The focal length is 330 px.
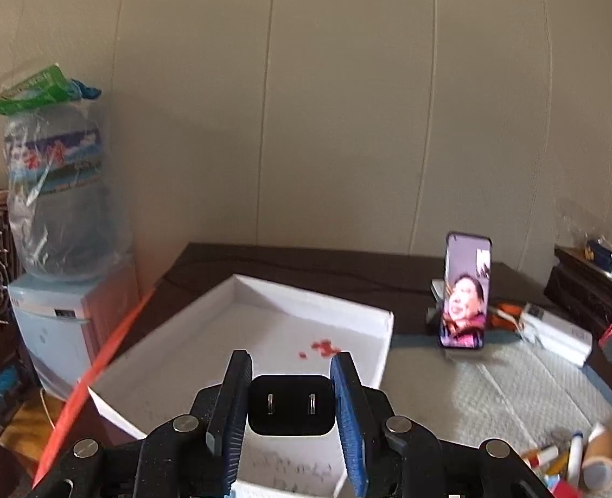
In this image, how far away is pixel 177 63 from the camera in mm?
661

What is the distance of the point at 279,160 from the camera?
2.477ft

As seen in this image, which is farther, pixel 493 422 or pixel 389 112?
pixel 389 112

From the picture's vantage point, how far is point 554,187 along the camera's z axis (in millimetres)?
791

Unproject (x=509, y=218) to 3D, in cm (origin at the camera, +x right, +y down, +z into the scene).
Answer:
(57.6, -9.9, 81.9)

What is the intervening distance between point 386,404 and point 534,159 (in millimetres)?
975

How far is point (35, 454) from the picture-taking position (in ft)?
1.556

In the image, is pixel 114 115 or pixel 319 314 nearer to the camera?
pixel 319 314

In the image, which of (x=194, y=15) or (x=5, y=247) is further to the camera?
(x=5, y=247)

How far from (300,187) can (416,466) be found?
74.4 centimetres

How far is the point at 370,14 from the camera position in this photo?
64.4 cm

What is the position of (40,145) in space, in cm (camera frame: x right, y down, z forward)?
(-49.1, -21.3, 46.2)

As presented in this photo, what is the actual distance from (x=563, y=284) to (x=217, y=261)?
100.0cm

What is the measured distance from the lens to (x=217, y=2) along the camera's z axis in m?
0.616

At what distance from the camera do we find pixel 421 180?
2.567 ft

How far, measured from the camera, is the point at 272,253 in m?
0.738

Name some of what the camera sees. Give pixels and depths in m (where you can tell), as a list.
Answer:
- black two-prong plug adapter [292,406]: 0.097 m
- white shallow box [196,341]: 0.403 m
- water dispenser [61,254]
- stand [452,352]: 0.411 m
- brown tape roll [601,458]

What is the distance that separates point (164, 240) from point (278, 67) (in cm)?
50.6
